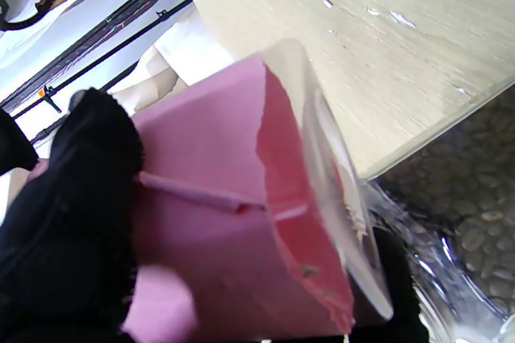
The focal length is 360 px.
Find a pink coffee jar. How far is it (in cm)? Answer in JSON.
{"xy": [220, 215], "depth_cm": 7.8}
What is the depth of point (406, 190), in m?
0.179
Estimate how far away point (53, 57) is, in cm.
266.9
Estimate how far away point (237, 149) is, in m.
0.080
